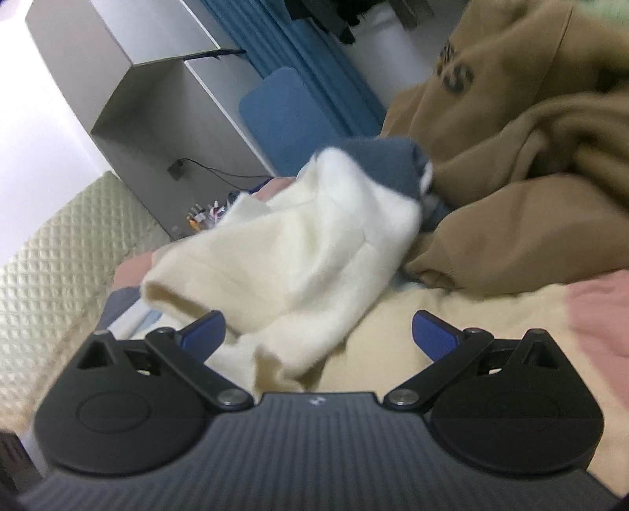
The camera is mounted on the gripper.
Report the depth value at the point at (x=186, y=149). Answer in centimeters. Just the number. 157
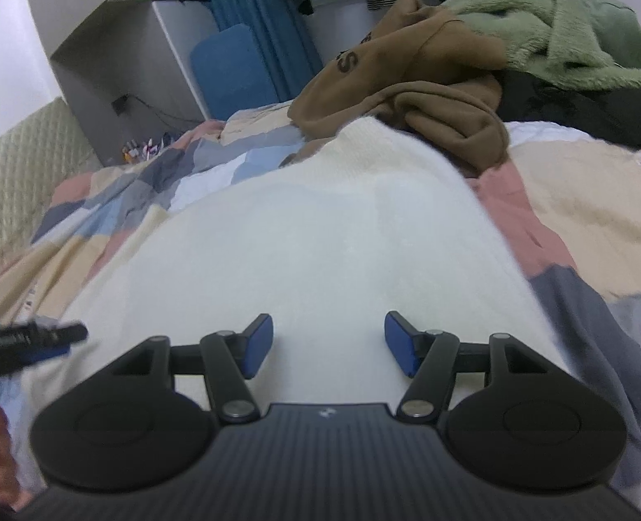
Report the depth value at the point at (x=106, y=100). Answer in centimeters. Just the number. 124
